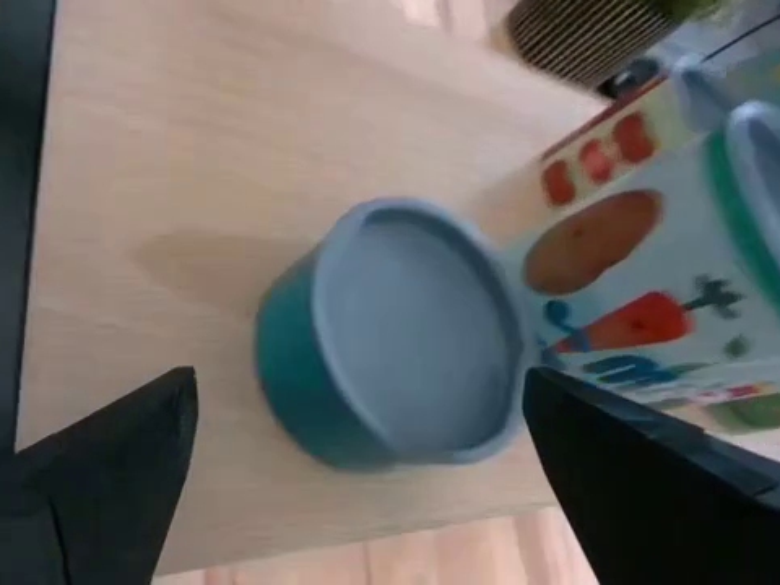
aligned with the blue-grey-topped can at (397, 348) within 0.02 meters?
yes
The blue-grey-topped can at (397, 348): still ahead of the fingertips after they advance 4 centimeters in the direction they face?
no
